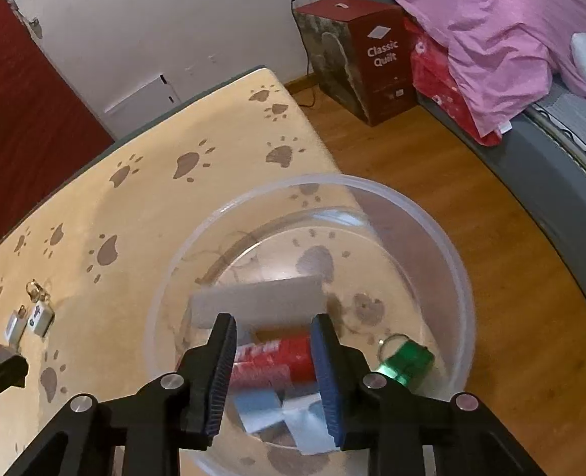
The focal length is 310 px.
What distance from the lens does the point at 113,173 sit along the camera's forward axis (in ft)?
1.36

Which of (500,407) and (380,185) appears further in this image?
(500,407)

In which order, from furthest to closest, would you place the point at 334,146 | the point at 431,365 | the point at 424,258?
the point at 334,146, the point at 424,258, the point at 431,365

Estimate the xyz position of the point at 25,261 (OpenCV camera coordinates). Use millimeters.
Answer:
(-464, 39, 394)

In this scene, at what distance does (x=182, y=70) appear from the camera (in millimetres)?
1408

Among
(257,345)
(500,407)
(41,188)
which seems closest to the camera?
(257,345)

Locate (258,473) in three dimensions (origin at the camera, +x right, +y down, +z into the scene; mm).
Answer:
(-21, 158, 165)

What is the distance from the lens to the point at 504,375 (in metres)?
0.66

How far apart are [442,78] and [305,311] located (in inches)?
47.27

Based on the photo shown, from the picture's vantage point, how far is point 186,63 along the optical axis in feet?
4.55

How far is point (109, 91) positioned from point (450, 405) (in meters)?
1.84

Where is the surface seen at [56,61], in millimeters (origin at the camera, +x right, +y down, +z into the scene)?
(-1212, -934, 1070)

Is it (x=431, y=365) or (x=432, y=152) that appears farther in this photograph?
(x=432, y=152)

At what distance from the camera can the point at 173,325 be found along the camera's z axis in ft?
0.79

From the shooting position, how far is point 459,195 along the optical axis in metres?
1.01

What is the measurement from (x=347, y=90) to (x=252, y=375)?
4.637 feet

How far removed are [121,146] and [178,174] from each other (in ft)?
0.66

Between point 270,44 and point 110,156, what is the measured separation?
133.3 centimetres

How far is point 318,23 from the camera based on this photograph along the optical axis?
1.11 meters

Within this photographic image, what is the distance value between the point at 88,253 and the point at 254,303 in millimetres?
276

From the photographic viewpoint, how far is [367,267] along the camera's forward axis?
0.735 ft

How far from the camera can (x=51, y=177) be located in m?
0.89

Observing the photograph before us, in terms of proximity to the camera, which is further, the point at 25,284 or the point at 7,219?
the point at 7,219
